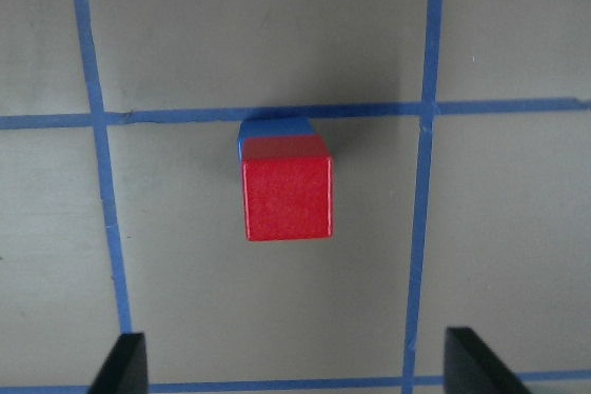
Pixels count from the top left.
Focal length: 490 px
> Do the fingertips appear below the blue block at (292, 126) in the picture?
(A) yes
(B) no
A
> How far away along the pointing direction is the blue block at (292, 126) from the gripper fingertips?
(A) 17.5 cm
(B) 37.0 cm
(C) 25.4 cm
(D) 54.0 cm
A
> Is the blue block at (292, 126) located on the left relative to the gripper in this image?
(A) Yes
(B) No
B
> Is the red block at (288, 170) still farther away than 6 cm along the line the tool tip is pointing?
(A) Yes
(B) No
A
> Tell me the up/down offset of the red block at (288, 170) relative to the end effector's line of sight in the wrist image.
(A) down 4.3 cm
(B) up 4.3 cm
B
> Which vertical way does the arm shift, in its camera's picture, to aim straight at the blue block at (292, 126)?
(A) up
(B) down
A
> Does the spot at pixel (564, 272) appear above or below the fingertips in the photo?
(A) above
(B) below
A
